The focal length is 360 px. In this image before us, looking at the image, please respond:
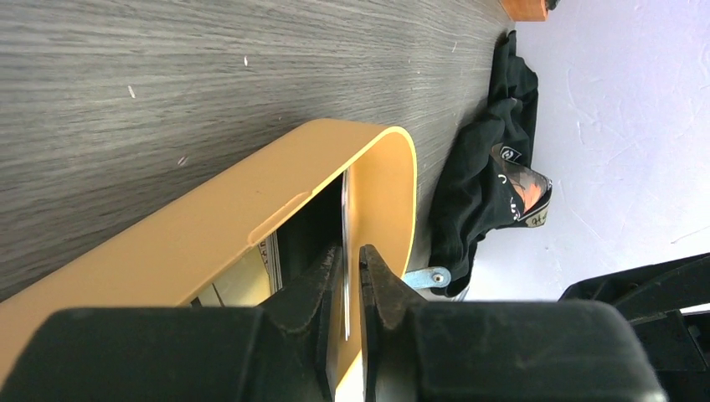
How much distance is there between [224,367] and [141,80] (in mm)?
95

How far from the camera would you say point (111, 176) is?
97mm

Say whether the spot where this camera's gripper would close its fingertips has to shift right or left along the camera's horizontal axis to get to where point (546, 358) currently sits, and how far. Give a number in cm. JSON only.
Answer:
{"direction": "right", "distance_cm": 1.9}

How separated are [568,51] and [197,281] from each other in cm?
68.3

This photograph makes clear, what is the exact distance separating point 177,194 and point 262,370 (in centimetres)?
9.3

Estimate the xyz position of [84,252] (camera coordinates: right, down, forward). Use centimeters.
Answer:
(-7.2, 1.3, 9.5)

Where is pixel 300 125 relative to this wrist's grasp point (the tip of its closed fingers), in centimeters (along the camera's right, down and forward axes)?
(-2.0, -5.0, 0.1)

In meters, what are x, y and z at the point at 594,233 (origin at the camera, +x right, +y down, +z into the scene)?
(0.429, 0.053, 0.644)

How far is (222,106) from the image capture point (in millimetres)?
123

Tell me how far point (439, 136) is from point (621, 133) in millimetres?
421

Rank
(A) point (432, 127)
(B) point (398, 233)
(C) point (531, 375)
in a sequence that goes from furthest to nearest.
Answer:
1. (A) point (432, 127)
2. (B) point (398, 233)
3. (C) point (531, 375)

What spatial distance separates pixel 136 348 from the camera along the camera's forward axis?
1.24 inches

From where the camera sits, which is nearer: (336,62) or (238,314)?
(238,314)

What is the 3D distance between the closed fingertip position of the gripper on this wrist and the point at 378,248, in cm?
5.8

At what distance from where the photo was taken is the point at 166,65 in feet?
0.337

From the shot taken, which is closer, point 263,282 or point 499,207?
point 263,282

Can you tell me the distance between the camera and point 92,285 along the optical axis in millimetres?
79

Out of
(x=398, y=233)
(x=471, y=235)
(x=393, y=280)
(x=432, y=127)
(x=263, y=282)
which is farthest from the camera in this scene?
(x=471, y=235)

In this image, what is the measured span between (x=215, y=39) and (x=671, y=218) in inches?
28.64

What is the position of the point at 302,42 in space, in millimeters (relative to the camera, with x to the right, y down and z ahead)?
(-22, -67, 151)

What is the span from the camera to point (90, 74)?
0.087 m

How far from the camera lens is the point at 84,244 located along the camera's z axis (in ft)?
0.312

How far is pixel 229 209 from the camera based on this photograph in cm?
9.9

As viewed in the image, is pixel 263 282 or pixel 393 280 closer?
pixel 393 280

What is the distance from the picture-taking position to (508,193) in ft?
1.503

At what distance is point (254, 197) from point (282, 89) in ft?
0.205

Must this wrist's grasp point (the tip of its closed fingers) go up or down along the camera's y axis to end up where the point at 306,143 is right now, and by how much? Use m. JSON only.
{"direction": "up", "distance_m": 0.040}
